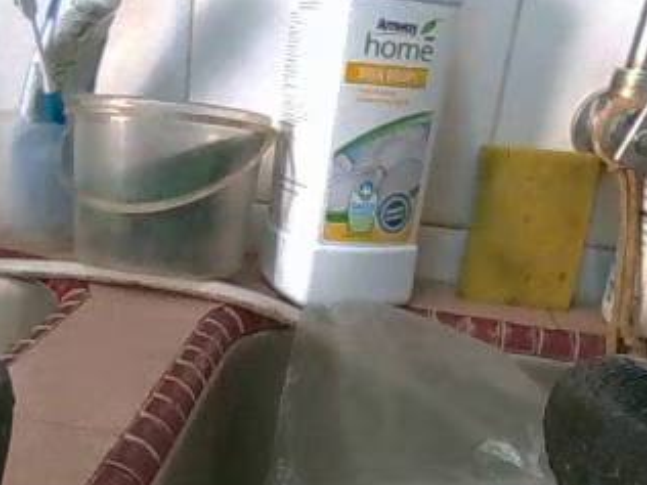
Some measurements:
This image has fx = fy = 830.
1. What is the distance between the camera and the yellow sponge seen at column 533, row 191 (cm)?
I'd estimate 47.3 cm.
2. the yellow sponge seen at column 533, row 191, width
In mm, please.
Approximately 64 mm.
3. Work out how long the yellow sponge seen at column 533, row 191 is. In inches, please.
I'd say 3.5 in.
